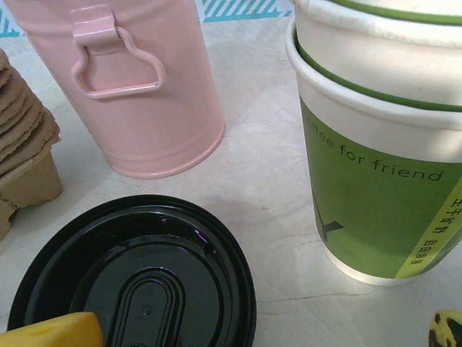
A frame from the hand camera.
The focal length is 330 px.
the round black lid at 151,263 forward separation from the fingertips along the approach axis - 0.051 m
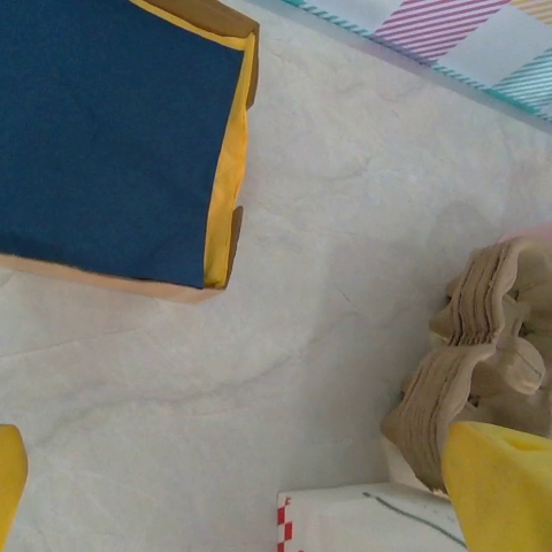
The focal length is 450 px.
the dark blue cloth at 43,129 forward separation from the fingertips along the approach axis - 0.220 m
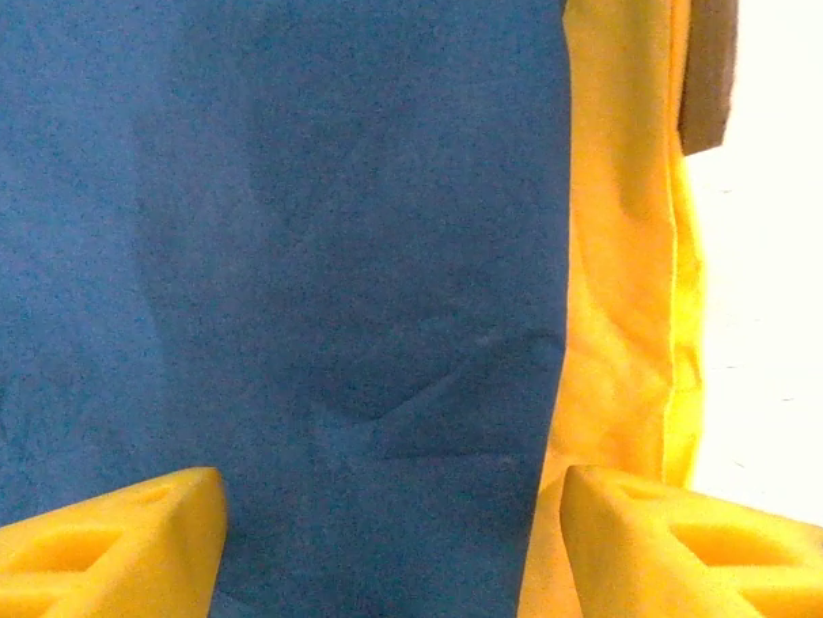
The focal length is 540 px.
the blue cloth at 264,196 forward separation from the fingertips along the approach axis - 0.032 m
